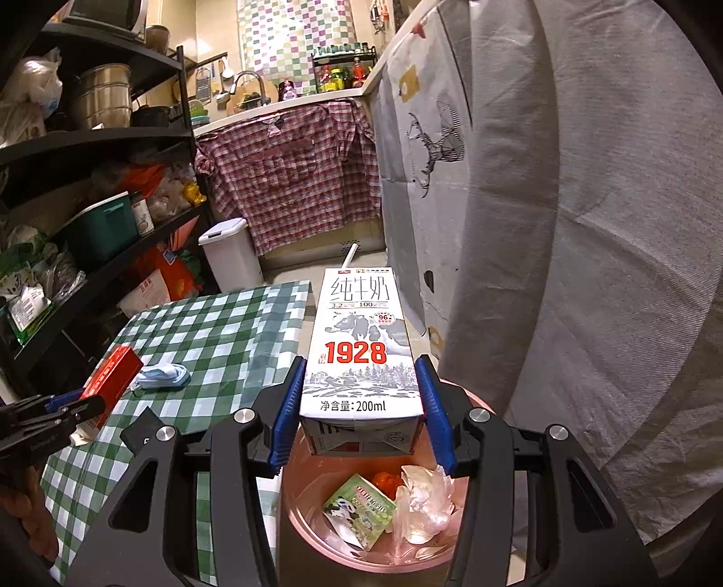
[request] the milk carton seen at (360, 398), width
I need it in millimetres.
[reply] 42 millimetres
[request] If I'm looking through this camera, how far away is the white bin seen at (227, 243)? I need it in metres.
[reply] 1.023 metres
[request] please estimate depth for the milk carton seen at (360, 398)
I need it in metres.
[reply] 0.094 metres
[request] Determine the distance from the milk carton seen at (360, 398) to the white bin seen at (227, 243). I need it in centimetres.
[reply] 110.5 centimetres
